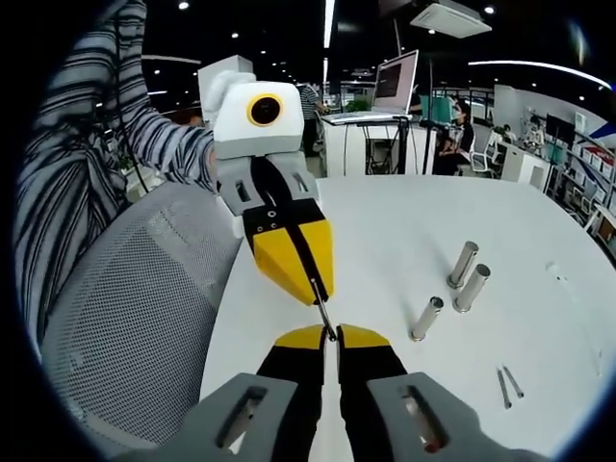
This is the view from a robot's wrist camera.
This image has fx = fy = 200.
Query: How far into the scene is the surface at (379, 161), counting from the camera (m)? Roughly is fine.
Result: I'd say 2.58 metres.
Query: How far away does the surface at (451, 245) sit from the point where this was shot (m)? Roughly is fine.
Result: 0.29 metres or so.
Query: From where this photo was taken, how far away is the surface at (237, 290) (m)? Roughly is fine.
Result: It's 0.25 metres away.
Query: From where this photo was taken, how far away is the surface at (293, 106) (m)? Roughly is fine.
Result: About 0.13 metres.
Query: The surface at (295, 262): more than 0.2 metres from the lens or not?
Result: no
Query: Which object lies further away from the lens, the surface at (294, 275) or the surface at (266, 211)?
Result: The surface at (266, 211) is the farther one.
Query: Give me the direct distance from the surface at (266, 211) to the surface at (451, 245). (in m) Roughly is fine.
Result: About 0.30 metres apart.
